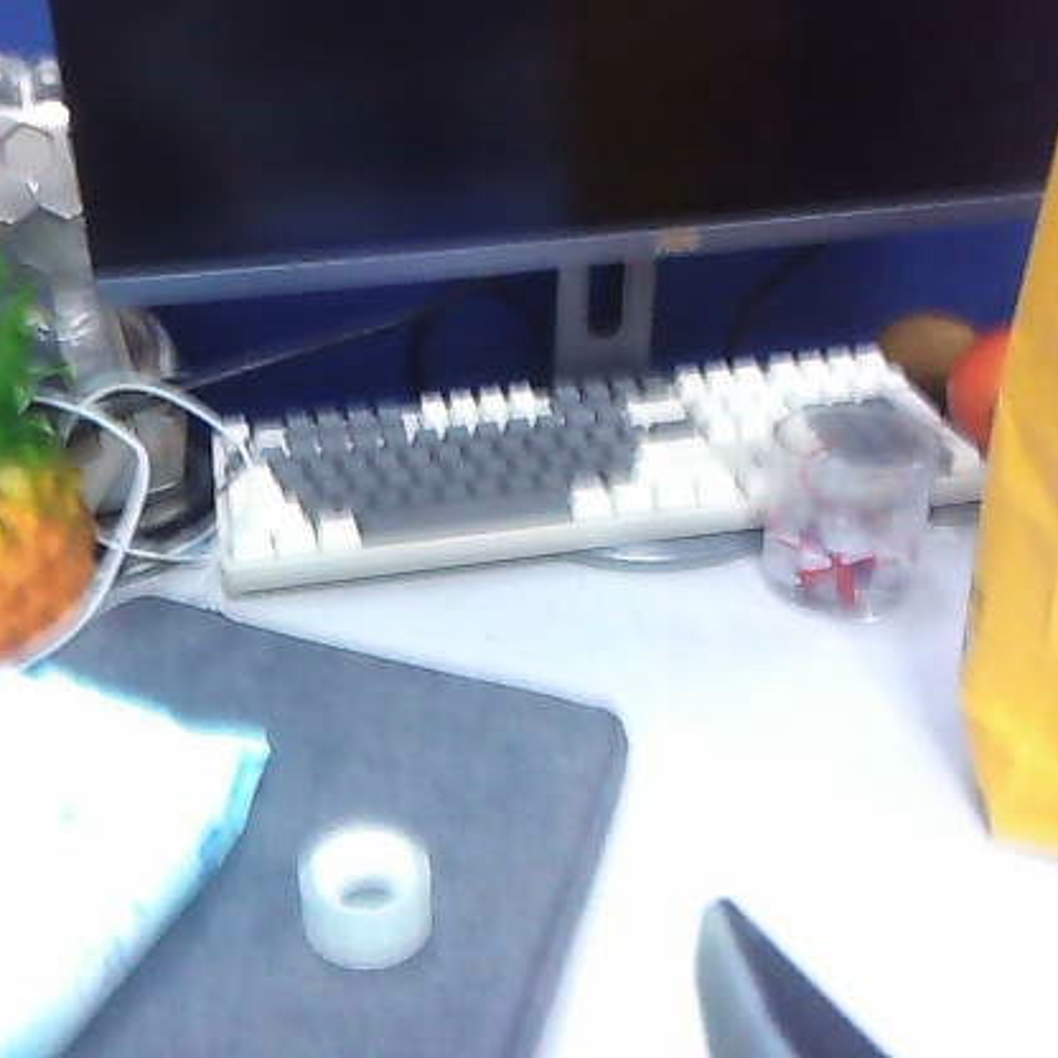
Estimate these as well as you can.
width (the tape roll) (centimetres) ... 4.4
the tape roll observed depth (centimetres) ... 40.1
